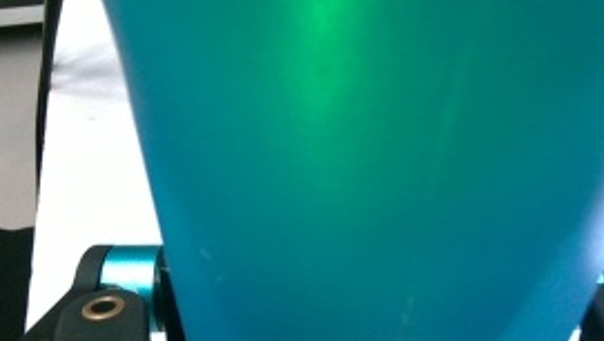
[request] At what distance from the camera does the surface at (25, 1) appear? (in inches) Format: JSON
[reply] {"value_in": 58.1}
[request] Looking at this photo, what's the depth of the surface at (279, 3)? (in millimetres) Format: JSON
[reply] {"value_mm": 38}
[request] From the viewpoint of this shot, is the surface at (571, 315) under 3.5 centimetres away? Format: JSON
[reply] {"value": false}
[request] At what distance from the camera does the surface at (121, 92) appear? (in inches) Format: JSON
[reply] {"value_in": 11.3}
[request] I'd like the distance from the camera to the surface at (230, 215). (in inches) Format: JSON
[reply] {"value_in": 2.0}
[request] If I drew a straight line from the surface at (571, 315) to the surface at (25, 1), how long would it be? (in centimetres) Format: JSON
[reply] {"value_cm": 175.2}
